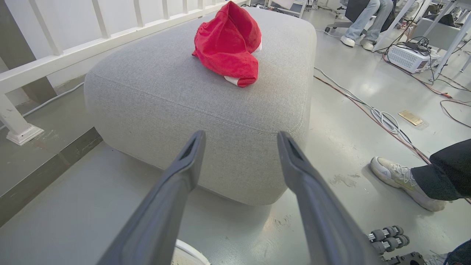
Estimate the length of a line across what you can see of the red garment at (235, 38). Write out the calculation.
Actual size ≈ 13.7 cm
Edge pixels: (216, 72), (249, 15)
Size in pixels = √((249 − 216)² + (72 − 15)²) = 66 px
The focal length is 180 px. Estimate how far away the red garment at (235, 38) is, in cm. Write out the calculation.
Distance = focal length × actual size ÷ size in pixels = 180 × 13.7 ÷ 66 = 37.4 cm
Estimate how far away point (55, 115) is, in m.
0.60
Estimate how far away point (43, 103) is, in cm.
63.2
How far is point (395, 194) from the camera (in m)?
0.65
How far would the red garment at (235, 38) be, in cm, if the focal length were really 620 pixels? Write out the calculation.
Distance = focal length × actual size ÷ size in pixels = 620 × 13.7 ÷ 66 = 128.7 cm
